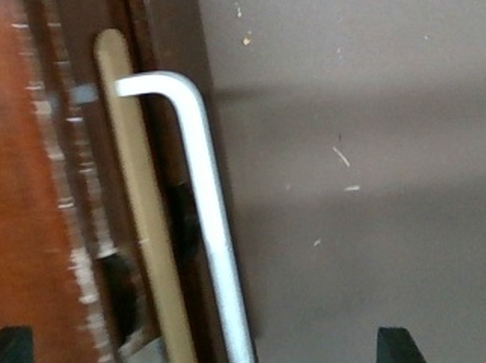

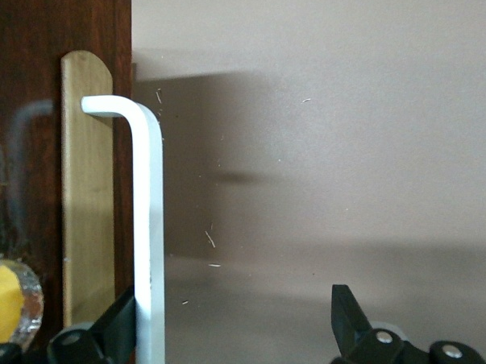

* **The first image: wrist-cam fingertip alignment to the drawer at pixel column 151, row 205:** 0.028 m left, 0.020 m up
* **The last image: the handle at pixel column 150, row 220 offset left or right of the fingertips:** 0.034 m left
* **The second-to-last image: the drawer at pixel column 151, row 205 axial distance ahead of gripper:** 0.082 m
